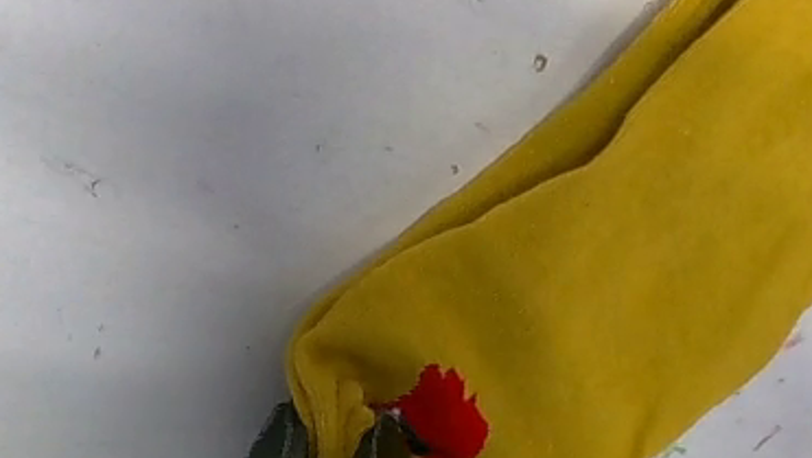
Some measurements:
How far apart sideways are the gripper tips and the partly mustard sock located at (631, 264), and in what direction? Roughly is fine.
5 cm to the right
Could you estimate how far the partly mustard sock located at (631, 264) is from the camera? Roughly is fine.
16 cm
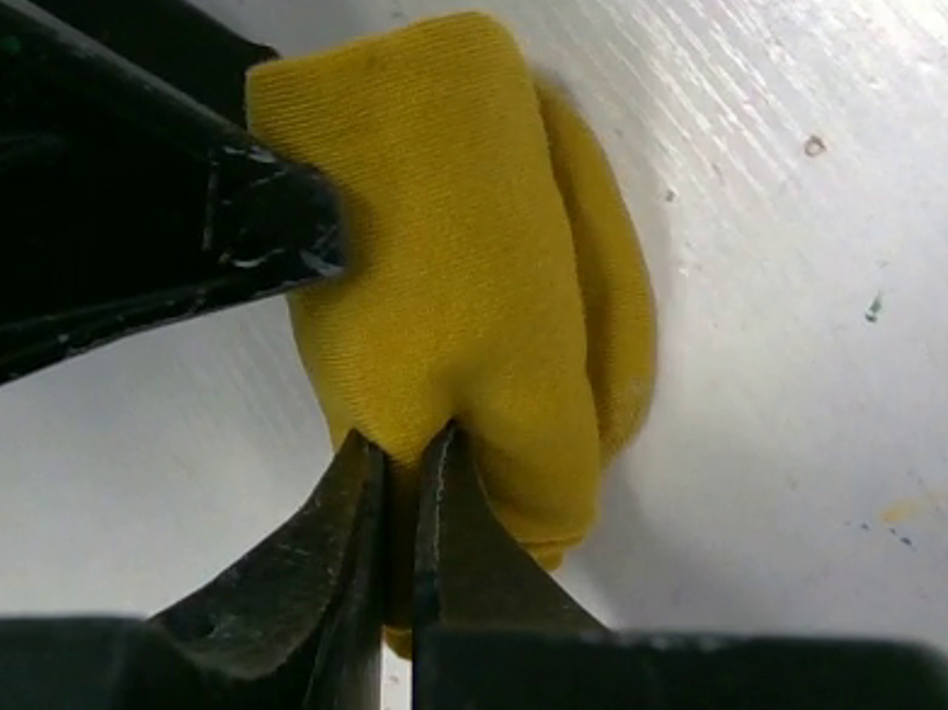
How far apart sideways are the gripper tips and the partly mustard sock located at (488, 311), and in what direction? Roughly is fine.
1 cm to the right
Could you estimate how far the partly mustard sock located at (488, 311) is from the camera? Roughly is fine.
13 cm
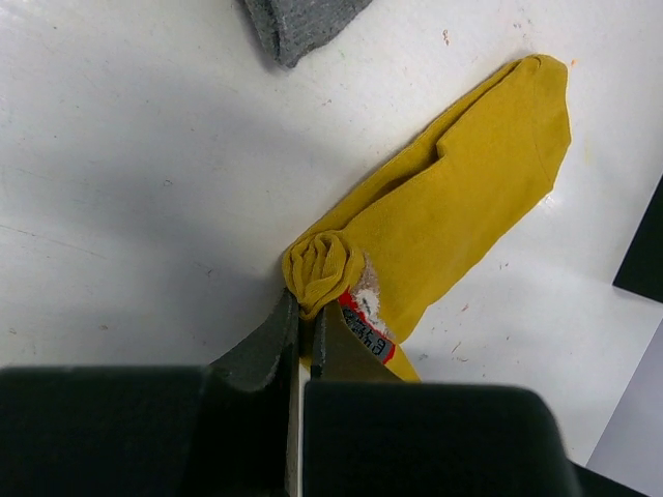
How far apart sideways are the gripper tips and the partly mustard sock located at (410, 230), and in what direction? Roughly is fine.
4 cm to the right
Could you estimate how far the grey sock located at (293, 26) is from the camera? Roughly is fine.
11 cm
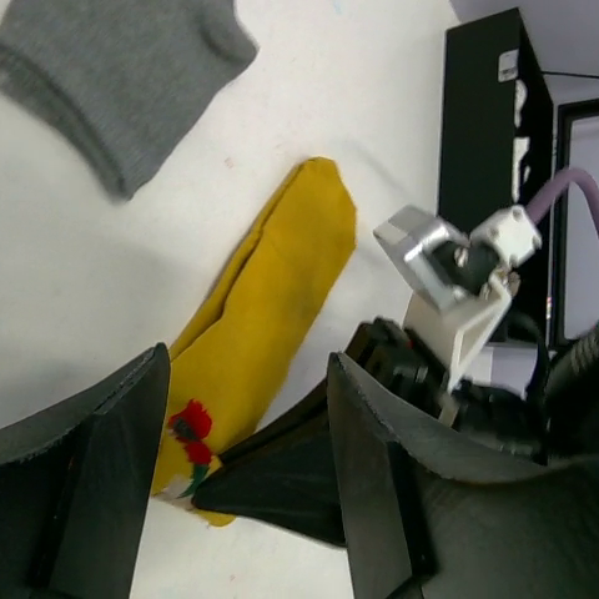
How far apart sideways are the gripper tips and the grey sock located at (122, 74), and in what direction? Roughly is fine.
6 cm to the left
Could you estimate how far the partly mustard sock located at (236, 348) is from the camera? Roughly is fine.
27 cm
